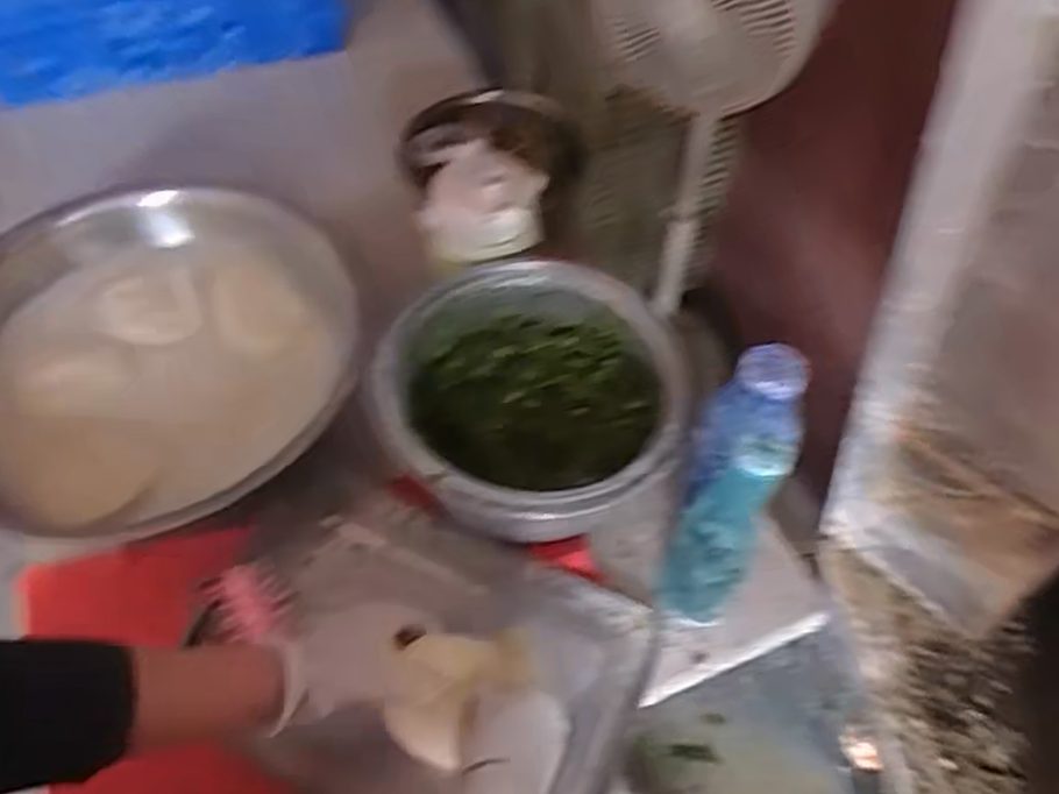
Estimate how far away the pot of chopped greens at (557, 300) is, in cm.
72.0
